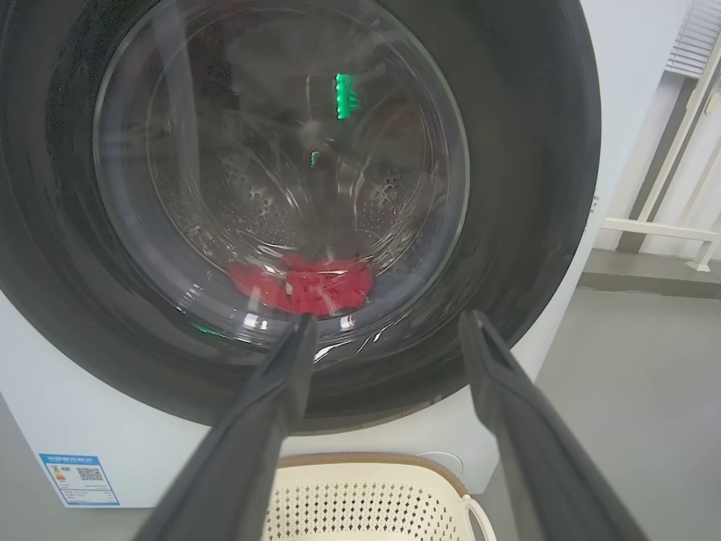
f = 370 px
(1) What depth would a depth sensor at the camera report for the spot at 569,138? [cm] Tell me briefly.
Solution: Close to 27.0cm.
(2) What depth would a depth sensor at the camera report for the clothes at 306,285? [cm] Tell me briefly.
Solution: Close to 42.8cm.
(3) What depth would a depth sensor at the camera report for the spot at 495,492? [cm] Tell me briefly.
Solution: Close to 56.9cm.
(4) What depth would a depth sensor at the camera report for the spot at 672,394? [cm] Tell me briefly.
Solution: Close to 84.4cm.
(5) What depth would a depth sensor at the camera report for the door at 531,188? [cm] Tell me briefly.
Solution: Close to 29.3cm.
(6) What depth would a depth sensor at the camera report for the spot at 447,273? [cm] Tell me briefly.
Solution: Close to 35.2cm.
